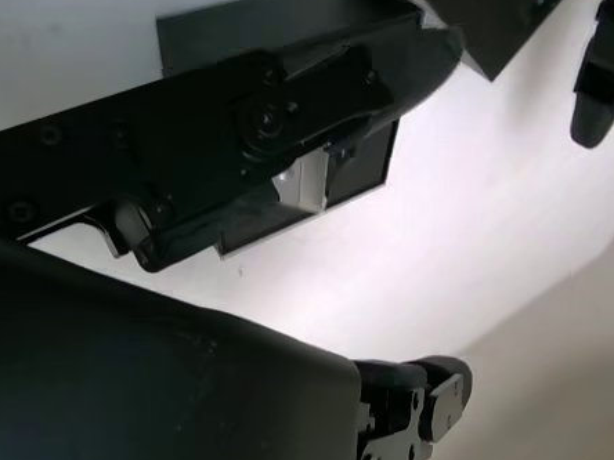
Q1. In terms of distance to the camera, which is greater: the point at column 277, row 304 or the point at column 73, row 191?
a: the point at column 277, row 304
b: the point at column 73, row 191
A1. a: the point at column 277, row 304

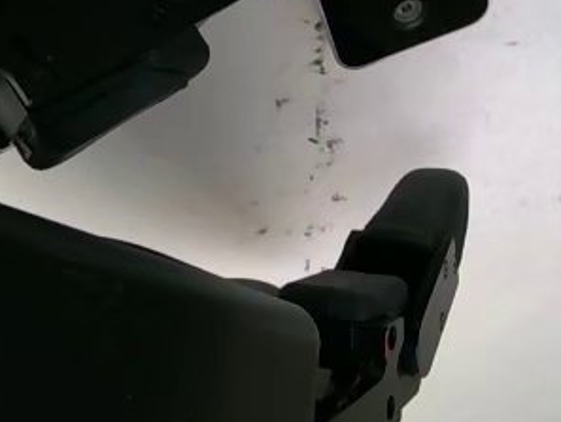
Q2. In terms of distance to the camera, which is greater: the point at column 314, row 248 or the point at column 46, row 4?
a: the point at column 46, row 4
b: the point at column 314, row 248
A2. b: the point at column 314, row 248

